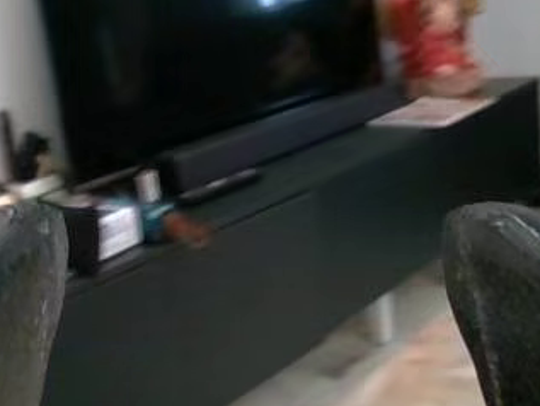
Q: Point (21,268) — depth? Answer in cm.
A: 7.6 centimeters
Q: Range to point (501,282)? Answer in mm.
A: 89 millimeters
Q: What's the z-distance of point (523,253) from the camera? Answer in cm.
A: 8.4 centimeters
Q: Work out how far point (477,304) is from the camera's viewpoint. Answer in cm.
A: 9.6 centimeters
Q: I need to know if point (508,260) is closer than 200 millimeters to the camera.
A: yes
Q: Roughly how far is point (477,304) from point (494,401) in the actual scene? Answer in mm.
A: 12 millimeters
